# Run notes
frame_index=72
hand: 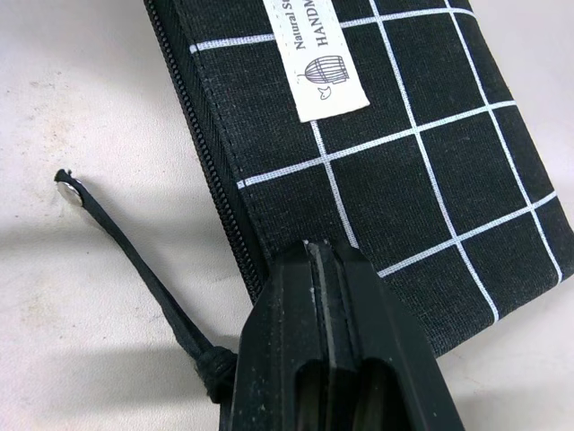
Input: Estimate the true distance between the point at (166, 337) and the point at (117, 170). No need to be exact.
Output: 54 mm
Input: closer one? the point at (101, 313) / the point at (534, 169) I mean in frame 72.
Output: the point at (101, 313)
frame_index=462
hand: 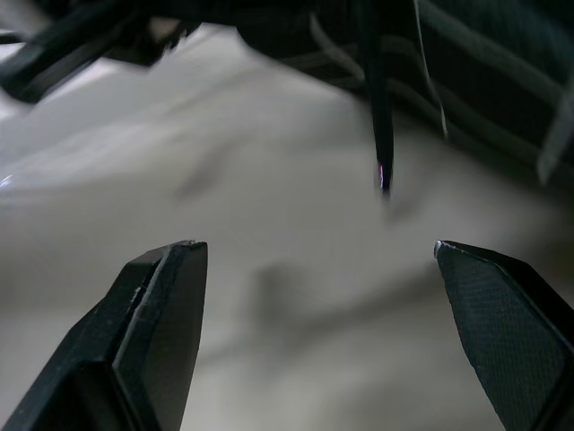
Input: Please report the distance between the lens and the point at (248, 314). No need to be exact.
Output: 130 mm
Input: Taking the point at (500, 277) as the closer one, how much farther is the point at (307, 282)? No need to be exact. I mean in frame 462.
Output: 61 mm
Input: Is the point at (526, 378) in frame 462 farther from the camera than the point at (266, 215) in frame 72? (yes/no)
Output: no
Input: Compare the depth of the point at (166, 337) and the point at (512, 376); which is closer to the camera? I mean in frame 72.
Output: the point at (166, 337)
